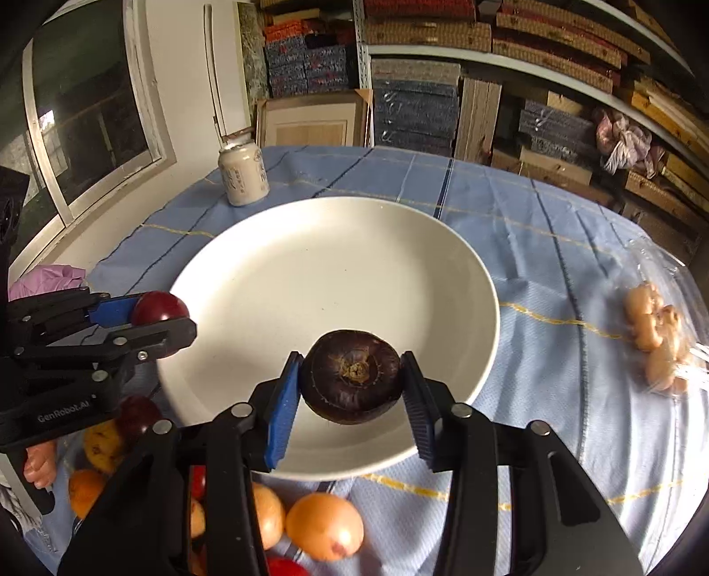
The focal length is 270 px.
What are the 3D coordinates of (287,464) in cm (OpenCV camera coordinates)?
(-3.1, 8.5, 11.2)

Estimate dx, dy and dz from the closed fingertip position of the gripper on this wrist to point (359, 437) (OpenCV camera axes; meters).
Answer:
(0.004, 0.043, 0.002)

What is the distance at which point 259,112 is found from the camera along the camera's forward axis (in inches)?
46.64

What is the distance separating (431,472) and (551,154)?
1.214m

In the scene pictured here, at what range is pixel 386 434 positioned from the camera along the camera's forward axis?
12.6 cm

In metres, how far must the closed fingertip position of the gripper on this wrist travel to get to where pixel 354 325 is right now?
0.072

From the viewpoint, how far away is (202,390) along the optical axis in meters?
0.152

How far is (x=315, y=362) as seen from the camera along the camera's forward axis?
0.105m

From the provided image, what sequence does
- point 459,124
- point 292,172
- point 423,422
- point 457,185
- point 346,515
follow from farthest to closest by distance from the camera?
point 459,124
point 292,172
point 457,185
point 346,515
point 423,422

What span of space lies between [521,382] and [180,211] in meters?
0.515

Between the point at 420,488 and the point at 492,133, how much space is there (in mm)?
1257

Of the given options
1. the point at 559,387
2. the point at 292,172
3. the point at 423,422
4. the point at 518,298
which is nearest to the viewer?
the point at 423,422

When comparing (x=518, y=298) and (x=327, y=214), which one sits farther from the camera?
(x=327, y=214)

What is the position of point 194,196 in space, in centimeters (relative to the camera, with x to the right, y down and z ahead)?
(-28.9, -17.4, 42.2)

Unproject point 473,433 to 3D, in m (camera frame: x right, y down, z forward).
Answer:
(0.033, 0.038, 0.060)

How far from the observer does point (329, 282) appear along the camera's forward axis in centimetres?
23.5

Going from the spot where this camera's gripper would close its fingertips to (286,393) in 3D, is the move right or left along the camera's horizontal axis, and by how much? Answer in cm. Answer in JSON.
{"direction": "left", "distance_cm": 2.3}

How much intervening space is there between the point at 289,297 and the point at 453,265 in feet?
0.458

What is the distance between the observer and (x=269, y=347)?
0.192m

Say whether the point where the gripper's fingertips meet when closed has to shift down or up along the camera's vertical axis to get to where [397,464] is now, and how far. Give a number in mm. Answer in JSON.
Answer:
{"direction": "down", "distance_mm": 65}

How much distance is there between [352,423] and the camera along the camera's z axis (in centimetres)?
9.9

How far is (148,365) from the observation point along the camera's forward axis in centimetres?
18.6

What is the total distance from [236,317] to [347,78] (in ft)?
4.370

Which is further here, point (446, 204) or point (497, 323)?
point (446, 204)

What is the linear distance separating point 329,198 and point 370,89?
1048 millimetres

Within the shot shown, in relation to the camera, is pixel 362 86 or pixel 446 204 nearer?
pixel 446 204

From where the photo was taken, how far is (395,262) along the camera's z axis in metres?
0.244
